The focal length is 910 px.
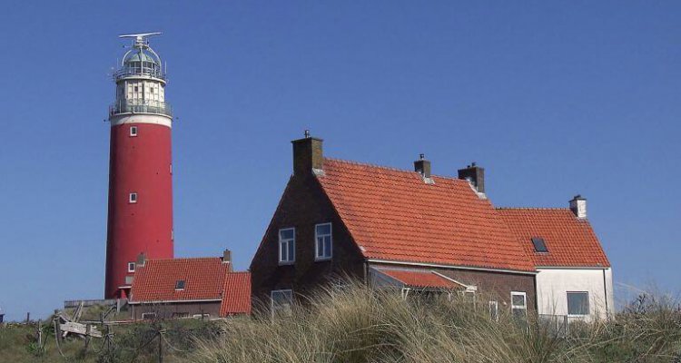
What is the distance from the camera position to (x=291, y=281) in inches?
1233

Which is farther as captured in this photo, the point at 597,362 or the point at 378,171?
the point at 378,171

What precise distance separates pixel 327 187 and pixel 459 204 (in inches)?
273

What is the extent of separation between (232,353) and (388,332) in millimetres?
1966

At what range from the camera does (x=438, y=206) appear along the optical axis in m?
34.4

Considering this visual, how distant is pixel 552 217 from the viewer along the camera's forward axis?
39.5 m

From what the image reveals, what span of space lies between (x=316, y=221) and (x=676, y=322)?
22055 mm

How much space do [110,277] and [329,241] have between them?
28485mm

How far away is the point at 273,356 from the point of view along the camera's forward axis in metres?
10.5

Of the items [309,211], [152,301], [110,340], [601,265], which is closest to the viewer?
[110,340]

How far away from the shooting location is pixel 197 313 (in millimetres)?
50750

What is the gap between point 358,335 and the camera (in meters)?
10.5

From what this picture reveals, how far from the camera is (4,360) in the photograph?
27.0 m

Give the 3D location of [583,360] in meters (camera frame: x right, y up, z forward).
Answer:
(2.24, -1.65, 8.37)

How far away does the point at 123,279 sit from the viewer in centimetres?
5441

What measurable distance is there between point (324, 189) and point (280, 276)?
142 inches

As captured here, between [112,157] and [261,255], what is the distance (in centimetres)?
2657

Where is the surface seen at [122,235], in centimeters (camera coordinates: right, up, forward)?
(-1310, -324, 5450)

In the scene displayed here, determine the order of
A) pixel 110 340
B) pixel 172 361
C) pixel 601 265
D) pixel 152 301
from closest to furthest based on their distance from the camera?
1. pixel 172 361
2. pixel 110 340
3. pixel 601 265
4. pixel 152 301

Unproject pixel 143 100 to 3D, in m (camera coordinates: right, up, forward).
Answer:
(-12.52, 5.15, 57.62)

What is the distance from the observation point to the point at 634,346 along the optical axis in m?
8.98

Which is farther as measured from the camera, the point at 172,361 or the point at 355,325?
the point at 172,361
